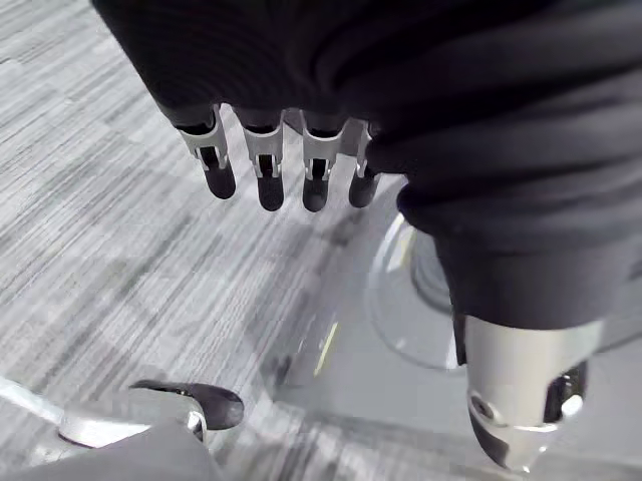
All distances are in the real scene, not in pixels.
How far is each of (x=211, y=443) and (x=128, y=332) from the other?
229mm

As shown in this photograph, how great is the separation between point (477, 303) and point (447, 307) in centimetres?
32.9

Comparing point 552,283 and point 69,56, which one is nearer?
point 552,283

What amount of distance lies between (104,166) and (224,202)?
0.729 ft

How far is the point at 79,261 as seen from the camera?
1.679ft

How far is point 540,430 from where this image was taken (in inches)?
3.08

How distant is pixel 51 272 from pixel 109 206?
0.141m

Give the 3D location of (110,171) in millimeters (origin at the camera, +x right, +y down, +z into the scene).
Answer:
(-415, -151, 579)

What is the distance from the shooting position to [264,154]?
0.145 meters

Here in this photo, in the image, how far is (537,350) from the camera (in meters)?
0.062

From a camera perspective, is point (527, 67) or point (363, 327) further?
point (363, 327)

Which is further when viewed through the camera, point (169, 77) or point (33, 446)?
point (33, 446)

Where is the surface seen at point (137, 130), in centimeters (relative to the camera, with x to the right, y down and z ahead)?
(-39.5, -24.9, 62.9)

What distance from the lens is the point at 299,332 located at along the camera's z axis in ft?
2.043

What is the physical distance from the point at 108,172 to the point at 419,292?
1.980 ft

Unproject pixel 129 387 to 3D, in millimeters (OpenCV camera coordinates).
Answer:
(-314, 217, 481)

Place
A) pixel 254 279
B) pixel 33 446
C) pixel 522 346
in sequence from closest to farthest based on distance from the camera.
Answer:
1. pixel 522 346
2. pixel 33 446
3. pixel 254 279

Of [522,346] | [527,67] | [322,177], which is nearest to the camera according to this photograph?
[527,67]

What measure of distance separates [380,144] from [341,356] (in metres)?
0.502

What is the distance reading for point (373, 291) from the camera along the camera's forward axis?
0.561 metres

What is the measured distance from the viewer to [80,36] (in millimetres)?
656

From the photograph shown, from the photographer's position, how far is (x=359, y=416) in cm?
38.3

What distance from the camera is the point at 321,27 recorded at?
0.156ft
